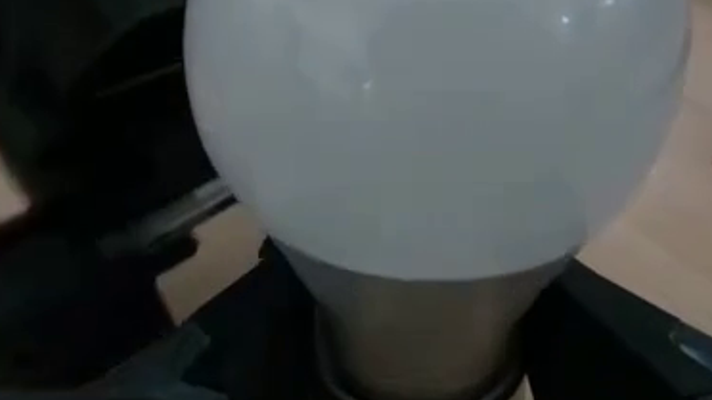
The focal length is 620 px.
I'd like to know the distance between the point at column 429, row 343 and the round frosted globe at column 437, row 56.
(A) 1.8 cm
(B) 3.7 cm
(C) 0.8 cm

B

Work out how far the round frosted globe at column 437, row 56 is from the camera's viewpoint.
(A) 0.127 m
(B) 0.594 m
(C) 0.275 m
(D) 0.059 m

D

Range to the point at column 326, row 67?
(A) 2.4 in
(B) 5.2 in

A

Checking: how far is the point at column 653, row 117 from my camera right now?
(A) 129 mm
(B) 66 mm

B

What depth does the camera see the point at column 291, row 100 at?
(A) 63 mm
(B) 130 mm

A

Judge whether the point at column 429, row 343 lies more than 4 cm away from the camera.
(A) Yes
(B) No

A

